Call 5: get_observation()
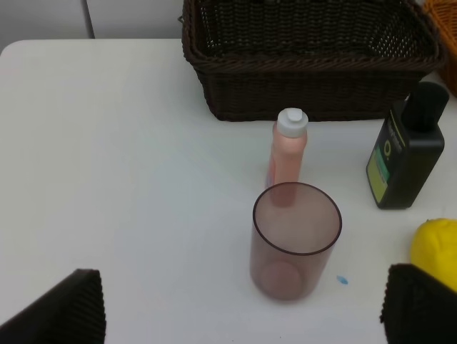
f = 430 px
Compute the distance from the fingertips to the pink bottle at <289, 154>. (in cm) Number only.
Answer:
28.7
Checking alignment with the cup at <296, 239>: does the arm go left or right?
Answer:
right
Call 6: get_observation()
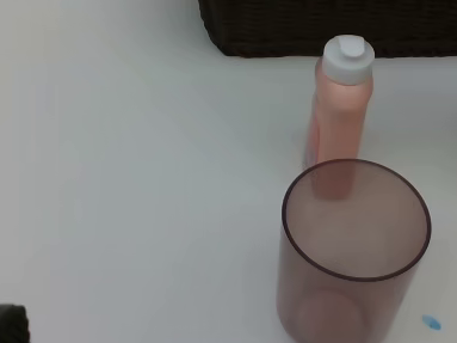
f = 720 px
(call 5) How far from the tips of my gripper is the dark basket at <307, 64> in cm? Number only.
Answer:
39.1
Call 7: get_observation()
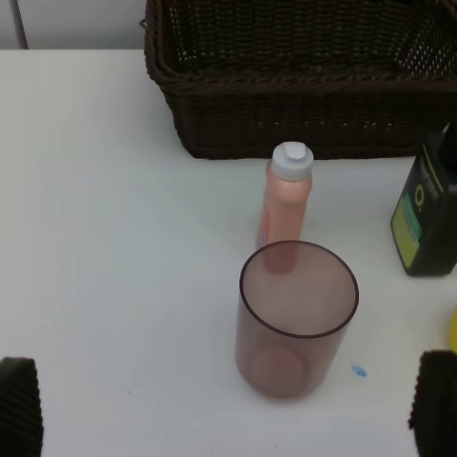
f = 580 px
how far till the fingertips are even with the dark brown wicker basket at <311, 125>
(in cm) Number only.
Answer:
42.2
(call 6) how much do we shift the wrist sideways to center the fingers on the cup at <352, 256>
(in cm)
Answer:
5.2 right
